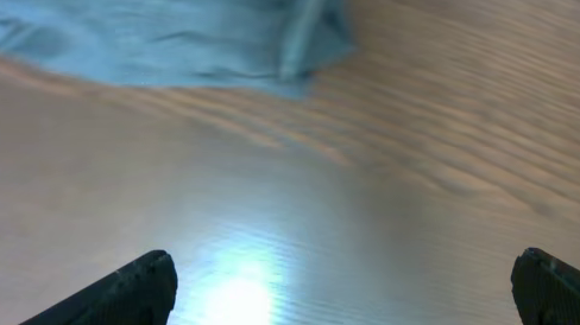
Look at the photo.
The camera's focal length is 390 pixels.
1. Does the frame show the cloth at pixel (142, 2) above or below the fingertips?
Above
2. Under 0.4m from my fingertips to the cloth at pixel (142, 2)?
Yes
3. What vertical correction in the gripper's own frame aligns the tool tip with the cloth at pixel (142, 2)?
Up: 0.040m
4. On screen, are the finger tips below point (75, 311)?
No
